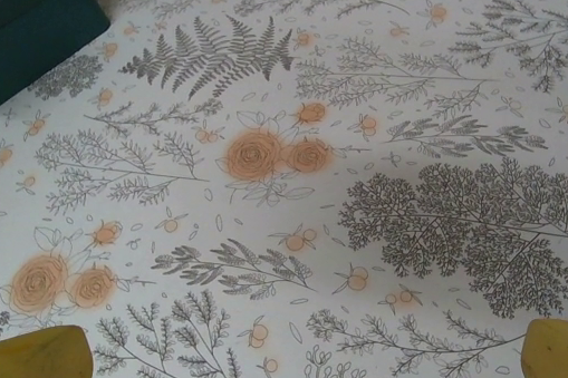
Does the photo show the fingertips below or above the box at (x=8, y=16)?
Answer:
The fingertips appear below the box at (x=8, y=16) in the photo.
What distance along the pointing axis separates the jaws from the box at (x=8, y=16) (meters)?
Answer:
The box at (x=8, y=16) is 0.307 meters ahead.
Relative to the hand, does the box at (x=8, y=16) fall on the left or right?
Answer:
I'd say left.
